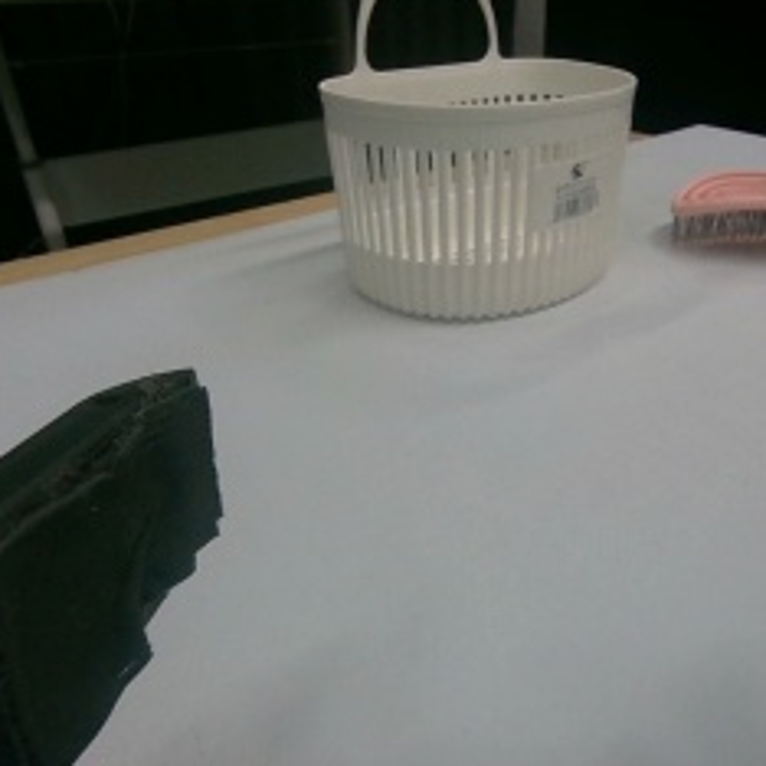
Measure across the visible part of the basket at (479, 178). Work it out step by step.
Physical size ~ 13.9 cm
Edge pixels: (328, 150), (623, 150)
Apparent size = 623 - 328 = 295 px
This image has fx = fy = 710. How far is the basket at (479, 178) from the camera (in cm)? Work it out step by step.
Distance from the camera = focal length * physical size / apparent size = 710 * 13.9 / 295 = 33.5 cm
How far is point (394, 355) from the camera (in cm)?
31.8
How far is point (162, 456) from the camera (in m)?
0.08
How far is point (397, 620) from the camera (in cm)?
19.2
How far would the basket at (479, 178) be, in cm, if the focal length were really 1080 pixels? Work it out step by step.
Distance from the camera = focal length * physical size / apparent size = 1080 * 13.9 / 295 = 50.9 cm
